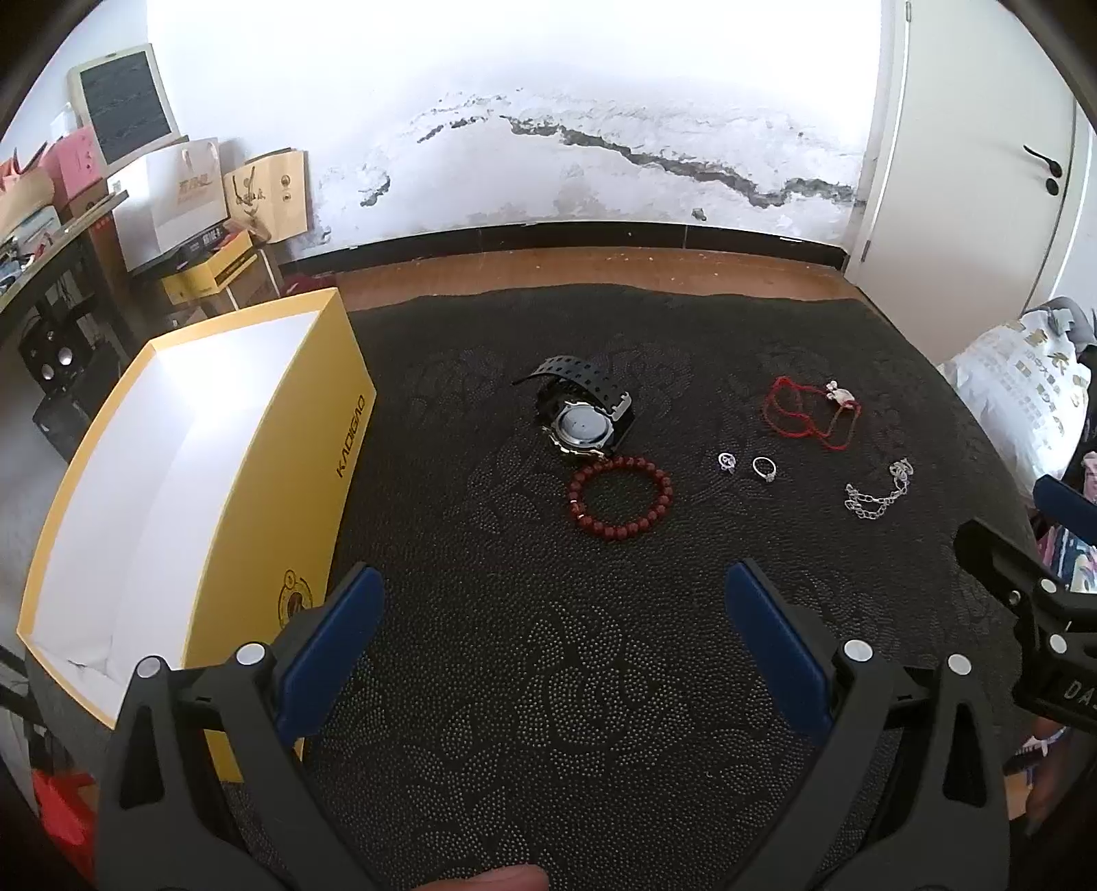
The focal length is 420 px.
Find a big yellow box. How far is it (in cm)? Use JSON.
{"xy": [192, 524], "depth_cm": 25.3}
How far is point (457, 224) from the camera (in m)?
1.399
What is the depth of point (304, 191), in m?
1.130
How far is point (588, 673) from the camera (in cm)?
20.2
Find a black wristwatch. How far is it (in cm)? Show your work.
Location: (565, 412)
Opposite edges: (549, 358), (614, 450)
Span in the image = √((614 − 549)² + (450 − 358)²) = 113 px
True span ≈ 7.4 cm
Distance = focal length × true span ÷ span in the image = 420 × 7.4 ÷ 113 = 27.5 cm
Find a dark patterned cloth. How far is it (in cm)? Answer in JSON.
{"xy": [554, 697], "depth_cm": 19.4}
